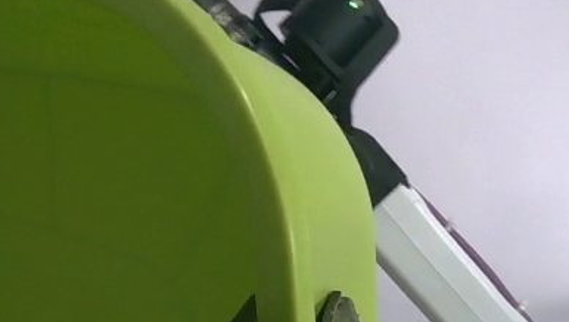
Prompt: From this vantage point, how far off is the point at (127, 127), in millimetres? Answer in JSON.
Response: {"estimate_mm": 188}

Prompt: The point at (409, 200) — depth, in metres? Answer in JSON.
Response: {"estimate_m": 0.460}

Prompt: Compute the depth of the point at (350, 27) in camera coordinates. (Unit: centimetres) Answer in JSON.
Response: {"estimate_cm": 45.9}

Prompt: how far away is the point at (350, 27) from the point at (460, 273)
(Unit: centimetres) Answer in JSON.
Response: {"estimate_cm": 19.9}

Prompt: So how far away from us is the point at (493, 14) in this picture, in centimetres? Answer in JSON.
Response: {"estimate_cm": 79.5}

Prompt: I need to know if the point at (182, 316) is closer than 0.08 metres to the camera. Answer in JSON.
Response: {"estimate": false}

